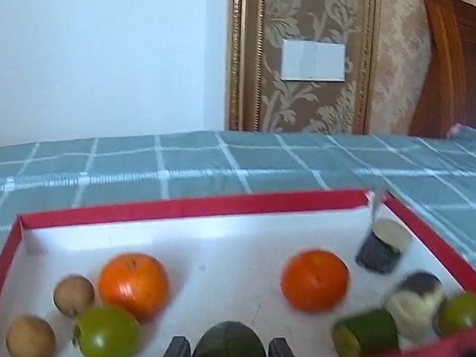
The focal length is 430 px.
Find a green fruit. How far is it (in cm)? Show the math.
Pixel: (106, 334)
Edge pixels: (73, 335), (140, 335)
Apparent size = 140 - 73 = 67 px
Real size ≈ 3.6 cm
Depth = focal length × real size / apparent size = 430 × 3.6 / 67 = 23.1 cm
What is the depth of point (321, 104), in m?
0.952
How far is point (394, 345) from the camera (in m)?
0.224
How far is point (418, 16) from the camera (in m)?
1.036
